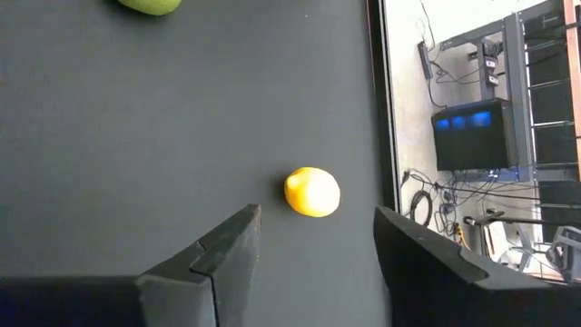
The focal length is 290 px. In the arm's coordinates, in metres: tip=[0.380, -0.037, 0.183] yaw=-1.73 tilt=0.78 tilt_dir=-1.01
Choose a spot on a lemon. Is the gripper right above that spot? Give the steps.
Lemon: at (311, 186)
Spot straight below the gripper: (178, 206)
Offset right in the image: about 0.122 m
Offset up in the image: about 0.021 m
Image right, in the arm's axes = (cos(yaw), sin(yaw)) = (cos(-1.73), sin(-1.73)) = (-0.159, -0.987)
Image up, in the arm's axes = (-sin(yaw), cos(yaw)) = (0.987, -0.159)
Move = offset right * image right + offset up * image up = 0.122 * (-0.159, -0.987) + 0.021 * (0.987, -0.159) = (0.001, -0.124) m
New position = tip + move = (0.380, -0.037) + (0.001, -0.124) = (0.381, -0.161) m
Length of the move = sqrt(0.001^2 + (-0.124)^2) = 0.124 m
Lined up (within 0.02 m)? 0.124 >= 0.02, so no
